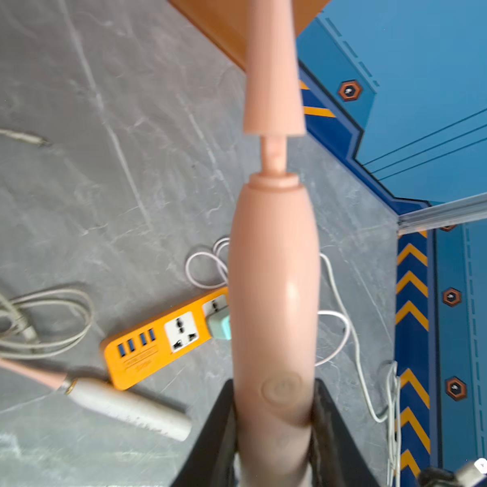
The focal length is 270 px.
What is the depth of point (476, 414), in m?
0.565
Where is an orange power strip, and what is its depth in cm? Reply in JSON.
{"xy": [139, 350], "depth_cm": 29.5}
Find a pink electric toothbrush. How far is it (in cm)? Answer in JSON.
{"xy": [274, 249], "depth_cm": 5.7}
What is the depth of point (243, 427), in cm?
7.2
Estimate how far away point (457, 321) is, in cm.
65.2
